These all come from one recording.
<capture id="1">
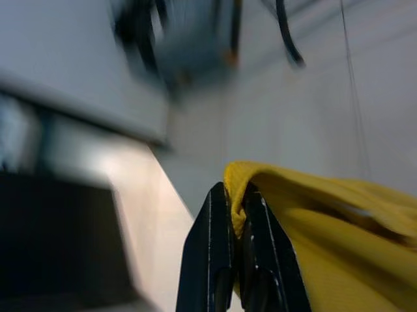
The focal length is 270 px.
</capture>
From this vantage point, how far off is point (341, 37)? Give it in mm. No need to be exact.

861 mm.

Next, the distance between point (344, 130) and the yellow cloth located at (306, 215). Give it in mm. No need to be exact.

795 mm.

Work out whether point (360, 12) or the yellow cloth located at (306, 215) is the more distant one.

Point (360, 12).

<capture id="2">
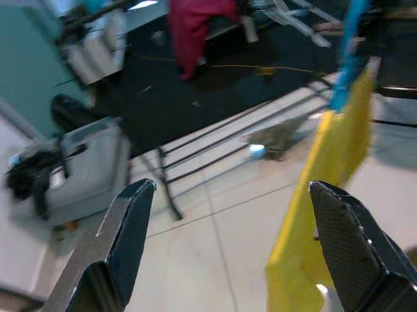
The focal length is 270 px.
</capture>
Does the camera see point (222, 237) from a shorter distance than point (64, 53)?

No.

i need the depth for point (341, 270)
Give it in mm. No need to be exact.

84 mm.

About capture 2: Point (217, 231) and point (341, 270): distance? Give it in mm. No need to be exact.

1062 mm.

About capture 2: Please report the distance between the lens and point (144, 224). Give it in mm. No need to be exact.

96 mm.

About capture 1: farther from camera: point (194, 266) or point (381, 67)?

Point (381, 67).

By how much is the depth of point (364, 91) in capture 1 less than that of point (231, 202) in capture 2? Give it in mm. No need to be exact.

385 mm.

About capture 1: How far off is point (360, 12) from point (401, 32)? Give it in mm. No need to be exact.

141 mm.

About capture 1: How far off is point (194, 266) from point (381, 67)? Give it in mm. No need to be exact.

950 mm.

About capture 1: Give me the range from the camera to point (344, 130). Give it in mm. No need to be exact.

801 mm.

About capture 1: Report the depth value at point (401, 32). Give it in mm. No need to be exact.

803 mm.

